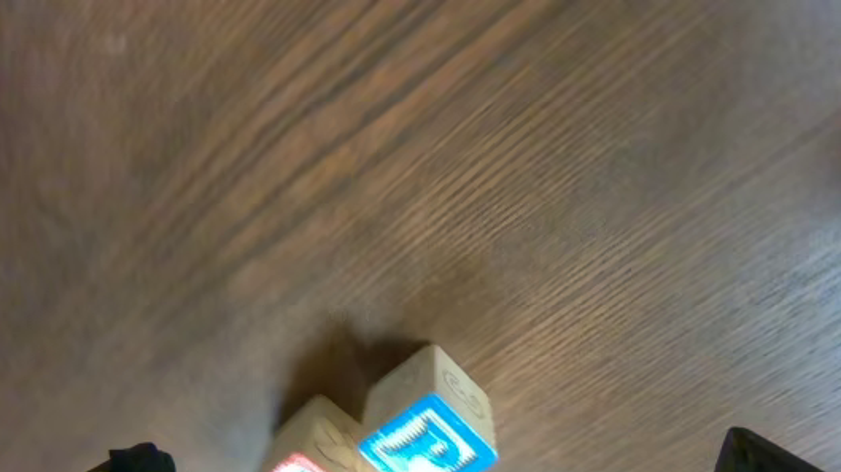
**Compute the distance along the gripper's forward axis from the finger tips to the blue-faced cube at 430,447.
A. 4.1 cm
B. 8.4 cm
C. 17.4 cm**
A. 4.1 cm

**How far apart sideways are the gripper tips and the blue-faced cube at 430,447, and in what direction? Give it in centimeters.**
right: 0.1 cm

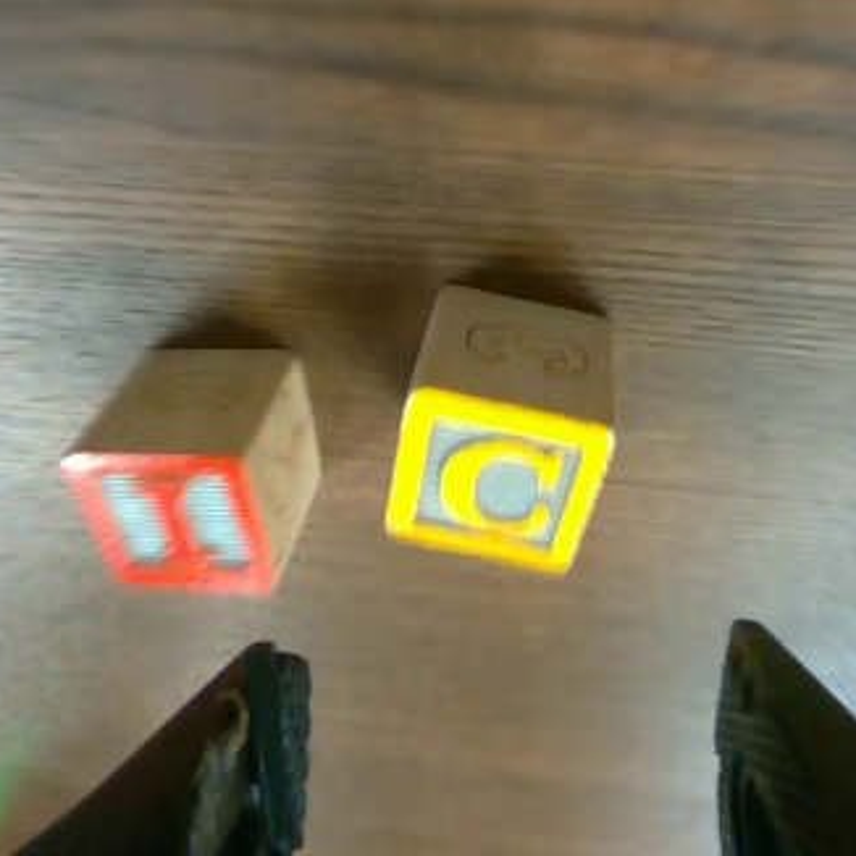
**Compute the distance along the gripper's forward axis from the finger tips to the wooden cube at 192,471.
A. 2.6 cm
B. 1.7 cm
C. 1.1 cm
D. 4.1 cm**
D. 4.1 cm

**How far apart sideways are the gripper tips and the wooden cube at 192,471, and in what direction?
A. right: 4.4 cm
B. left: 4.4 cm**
B. left: 4.4 cm

